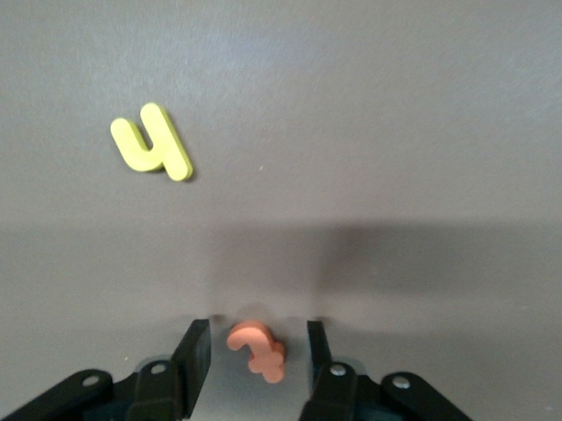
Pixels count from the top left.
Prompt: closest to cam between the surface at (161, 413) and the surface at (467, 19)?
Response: surface at (161, 413)

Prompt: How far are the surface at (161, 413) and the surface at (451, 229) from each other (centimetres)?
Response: 13.3

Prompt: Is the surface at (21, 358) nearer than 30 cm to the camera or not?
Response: yes

